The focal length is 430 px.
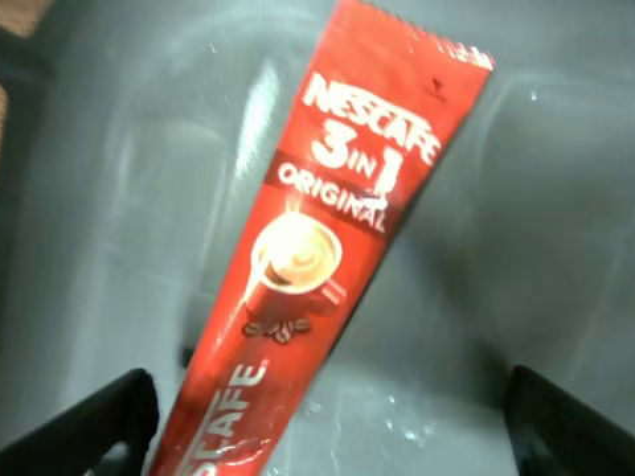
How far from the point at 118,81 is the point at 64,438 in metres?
0.077

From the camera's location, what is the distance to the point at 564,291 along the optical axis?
91mm

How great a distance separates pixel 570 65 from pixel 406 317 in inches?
2.51

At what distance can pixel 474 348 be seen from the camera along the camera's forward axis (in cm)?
9.6

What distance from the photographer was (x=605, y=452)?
0.196 feet

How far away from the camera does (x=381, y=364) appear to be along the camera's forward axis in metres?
0.099

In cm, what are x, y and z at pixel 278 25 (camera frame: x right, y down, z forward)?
(-0.9, -4.7, 9.6)

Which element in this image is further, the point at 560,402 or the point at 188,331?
the point at 188,331

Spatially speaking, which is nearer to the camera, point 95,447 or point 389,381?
point 95,447

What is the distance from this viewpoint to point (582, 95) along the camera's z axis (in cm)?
8.7

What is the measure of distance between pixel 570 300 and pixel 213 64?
0.096m

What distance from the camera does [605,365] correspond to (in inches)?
3.60

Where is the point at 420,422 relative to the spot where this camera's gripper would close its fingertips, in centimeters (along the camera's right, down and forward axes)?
(2.2, 0.9, 0.5)

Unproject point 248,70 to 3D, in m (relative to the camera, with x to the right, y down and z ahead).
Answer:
(-0.016, -0.038, 0.099)

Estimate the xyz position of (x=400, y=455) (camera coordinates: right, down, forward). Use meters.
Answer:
(0.020, 0.052, 0.102)

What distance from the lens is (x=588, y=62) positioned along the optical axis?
0.281 ft

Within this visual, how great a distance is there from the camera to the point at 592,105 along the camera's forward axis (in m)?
0.087

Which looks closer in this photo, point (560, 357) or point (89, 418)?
point (89, 418)

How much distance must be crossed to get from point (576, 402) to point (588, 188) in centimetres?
4.4

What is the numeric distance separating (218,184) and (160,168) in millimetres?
16

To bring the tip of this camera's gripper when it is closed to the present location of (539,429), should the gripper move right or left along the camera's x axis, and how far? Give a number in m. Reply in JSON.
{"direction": "right", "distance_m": 0.039}

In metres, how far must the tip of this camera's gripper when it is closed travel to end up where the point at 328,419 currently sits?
0.013

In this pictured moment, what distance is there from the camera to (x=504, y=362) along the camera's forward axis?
0.095 metres
